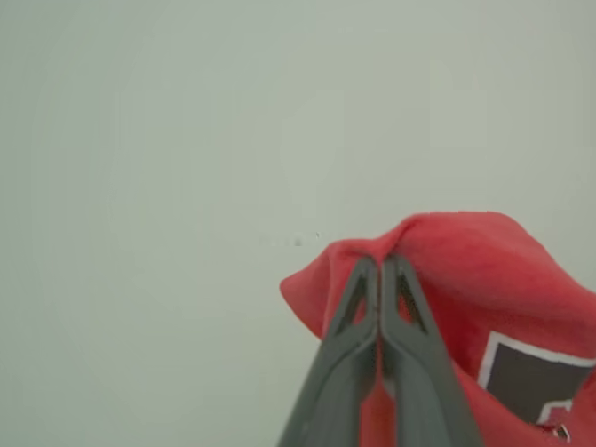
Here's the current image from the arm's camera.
Q: Is the spot at (262, 417) or the spot at (61, 269) the nearer one?
(a) the spot at (61, 269)
(b) the spot at (262, 417)
A: (a)
Q: I'm wondering how far the spot at (83, 21) is from the spot at (241, 78).
(a) 11.7 centimetres
(b) 20.2 centimetres
A: (a)
Q: Kindly provide the distance between the spot at (61, 269) and the spot at (108, 308).
(a) 8.7 centimetres
(b) 4.7 centimetres
A: (b)
Q: What's the length of the vector from the spot at (461, 60) to the spot at (262, 417)?
(a) 22.2 centimetres
(b) 40.4 centimetres
A: (b)
Q: Depth check: is the spot at (83, 21) in front of the spot at (461, 60) from the camera's point of view?
(a) No
(b) Yes
A: (b)
Q: How far is the spot at (108, 308) from me, looking through this camera?
(a) 38.3 centimetres
(b) 9.3 centimetres
(c) 14.9 centimetres
(d) 23.9 centimetres
A: (a)
